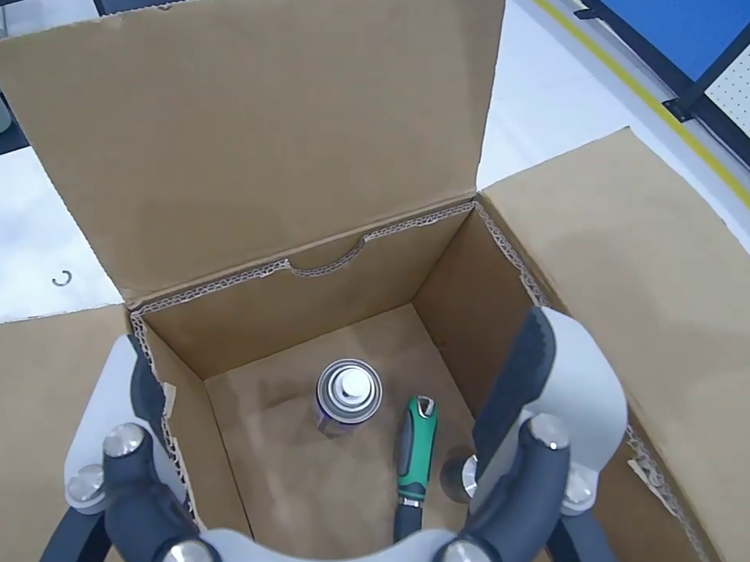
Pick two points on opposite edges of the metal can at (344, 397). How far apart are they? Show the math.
Actual span: about 4.2 cm
Edges: (315, 397), (381, 397)
Apparent span = 381 - 315 = 66 px
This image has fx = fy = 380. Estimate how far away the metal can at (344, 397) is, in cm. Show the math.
Depth = focal length * actual span / apparent span = 380 * 4.2 / 66 = 24.2 cm
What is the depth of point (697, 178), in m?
1.53
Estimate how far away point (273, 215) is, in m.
0.20
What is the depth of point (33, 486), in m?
0.15
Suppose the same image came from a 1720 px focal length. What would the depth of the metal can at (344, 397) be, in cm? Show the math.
Depth = focal length * actual span / apparent span = 1720 * 4.2 / 66 = 109.5 cm
